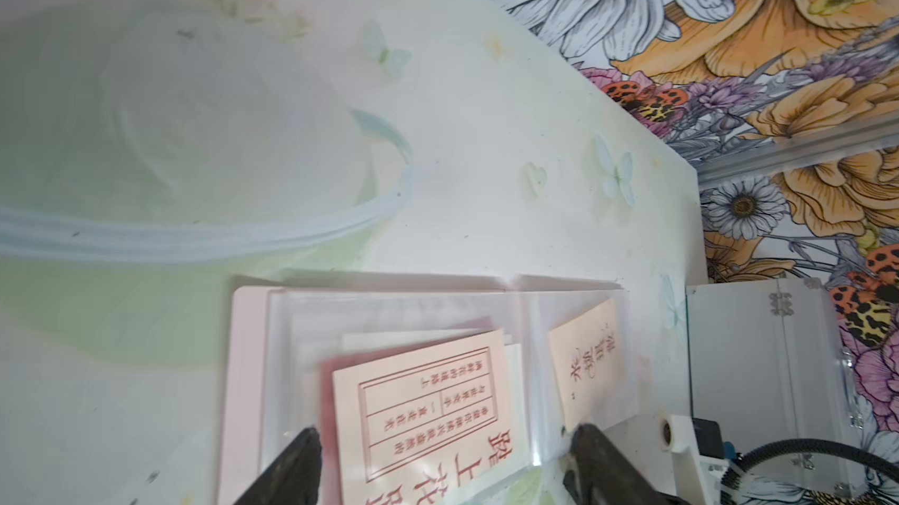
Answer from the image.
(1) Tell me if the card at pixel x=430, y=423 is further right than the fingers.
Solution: no
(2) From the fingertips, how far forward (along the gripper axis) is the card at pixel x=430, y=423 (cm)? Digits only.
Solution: 10.6
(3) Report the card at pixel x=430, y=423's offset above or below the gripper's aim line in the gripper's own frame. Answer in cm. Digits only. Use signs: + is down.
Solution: 12.5
